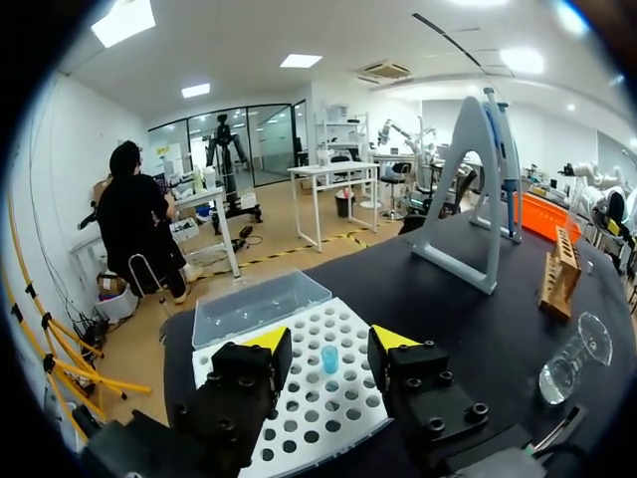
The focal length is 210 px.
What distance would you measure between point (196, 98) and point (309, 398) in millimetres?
5543

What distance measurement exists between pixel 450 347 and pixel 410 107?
6909mm

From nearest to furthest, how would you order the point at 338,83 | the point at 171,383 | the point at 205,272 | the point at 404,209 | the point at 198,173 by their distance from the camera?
1. the point at 171,383
2. the point at 198,173
3. the point at 205,272
4. the point at 404,209
5. the point at 338,83

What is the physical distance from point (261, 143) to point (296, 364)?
5898 mm

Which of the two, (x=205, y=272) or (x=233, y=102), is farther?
(x=233, y=102)

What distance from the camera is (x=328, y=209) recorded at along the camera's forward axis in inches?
122.43

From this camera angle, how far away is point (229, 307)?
0.734ft

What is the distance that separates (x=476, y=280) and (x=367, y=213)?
8.849ft

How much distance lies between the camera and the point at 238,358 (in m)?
0.073

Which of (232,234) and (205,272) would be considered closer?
(205,272)

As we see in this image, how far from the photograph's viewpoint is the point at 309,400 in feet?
0.317

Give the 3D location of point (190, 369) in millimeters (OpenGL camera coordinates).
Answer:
(-148, -130, -164)

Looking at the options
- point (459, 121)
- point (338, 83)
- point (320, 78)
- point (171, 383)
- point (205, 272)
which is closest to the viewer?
point (171, 383)

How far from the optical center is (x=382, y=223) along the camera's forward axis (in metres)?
2.572

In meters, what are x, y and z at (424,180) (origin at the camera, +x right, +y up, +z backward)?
(1.374, 0.978, -2.680)

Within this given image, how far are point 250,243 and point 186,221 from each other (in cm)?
145.1

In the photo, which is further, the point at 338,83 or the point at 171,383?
the point at 338,83

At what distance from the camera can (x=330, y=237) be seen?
88.80 inches

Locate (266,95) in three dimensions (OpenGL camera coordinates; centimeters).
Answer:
(-164.3, 410.5, -434.2)

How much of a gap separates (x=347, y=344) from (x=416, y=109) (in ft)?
23.480

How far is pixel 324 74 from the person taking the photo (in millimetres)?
3297

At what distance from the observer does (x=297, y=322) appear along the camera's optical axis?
153 mm

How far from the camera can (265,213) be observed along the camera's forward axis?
316.2 cm
